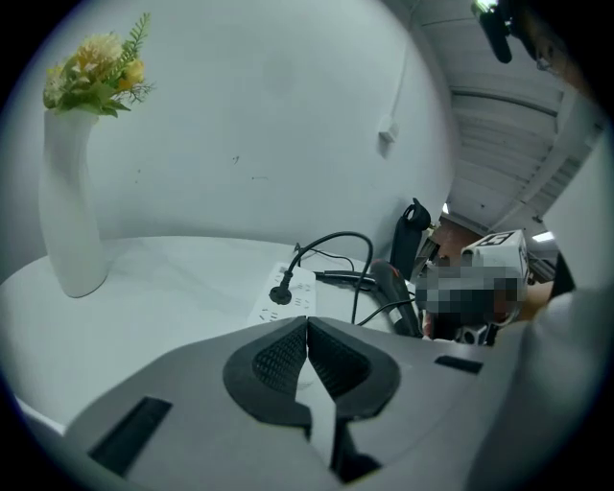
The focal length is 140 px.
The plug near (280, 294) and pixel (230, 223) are 28.7 cm apart.
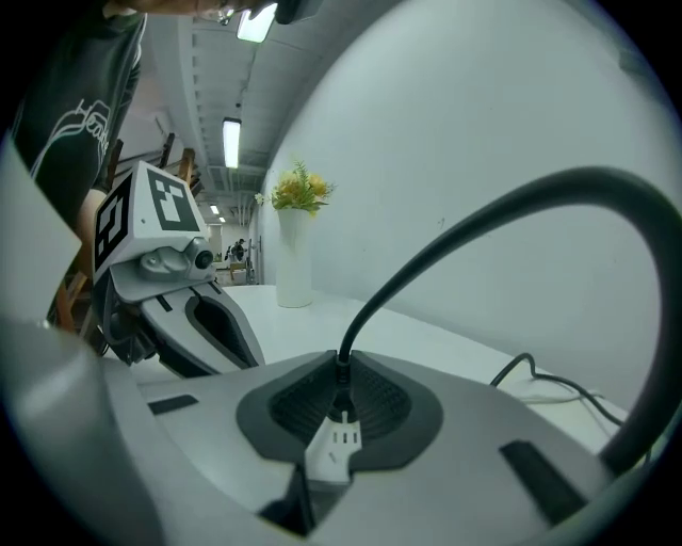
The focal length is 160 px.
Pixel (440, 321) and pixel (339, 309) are 23.2 cm apart.
